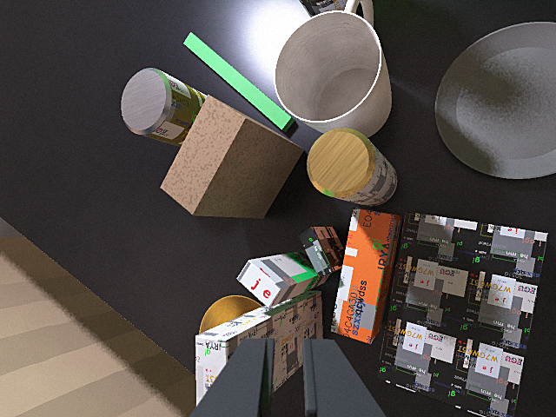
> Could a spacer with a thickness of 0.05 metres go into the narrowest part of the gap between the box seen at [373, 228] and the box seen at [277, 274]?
Nope
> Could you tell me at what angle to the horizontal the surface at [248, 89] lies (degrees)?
1°
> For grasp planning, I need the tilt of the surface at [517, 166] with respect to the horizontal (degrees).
24°
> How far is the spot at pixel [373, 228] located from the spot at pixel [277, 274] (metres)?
0.10 metres
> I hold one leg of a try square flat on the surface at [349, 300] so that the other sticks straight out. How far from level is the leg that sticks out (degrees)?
90°
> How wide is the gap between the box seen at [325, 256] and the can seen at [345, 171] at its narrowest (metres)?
0.04 metres
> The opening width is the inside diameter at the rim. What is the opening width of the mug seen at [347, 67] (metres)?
0.09 metres
